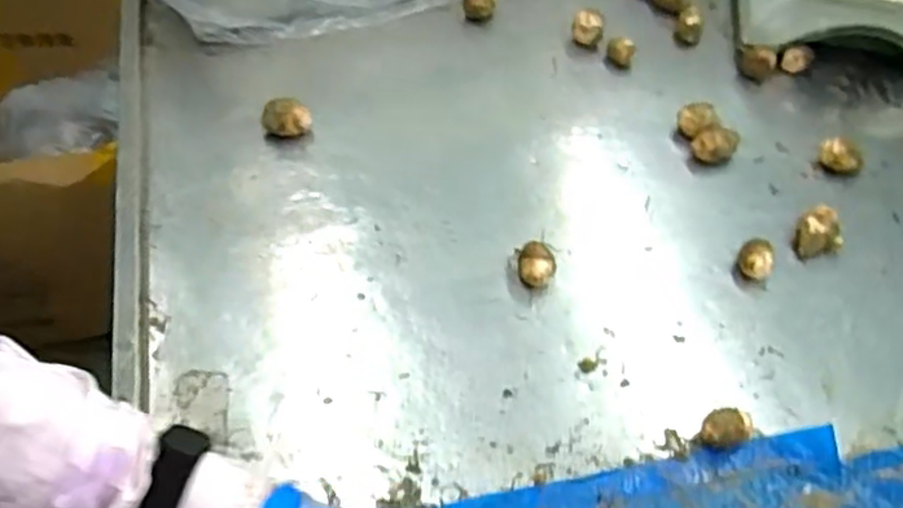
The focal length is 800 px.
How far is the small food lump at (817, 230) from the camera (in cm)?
79.0
